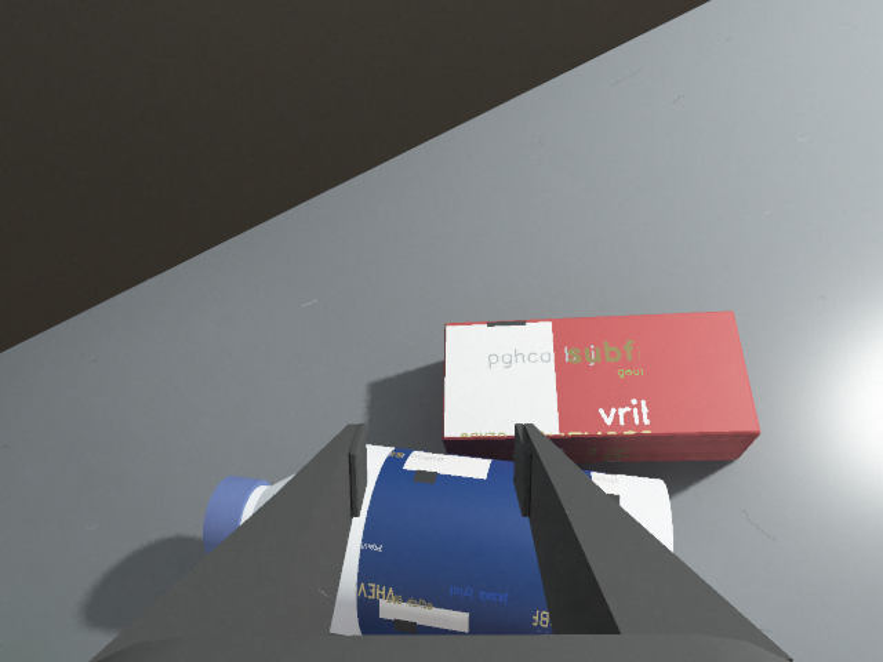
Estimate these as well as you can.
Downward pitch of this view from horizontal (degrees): 60
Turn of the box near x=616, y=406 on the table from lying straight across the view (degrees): 1
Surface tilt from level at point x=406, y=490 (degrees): 20
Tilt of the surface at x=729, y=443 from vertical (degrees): 0
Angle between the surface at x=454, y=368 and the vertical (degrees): 90
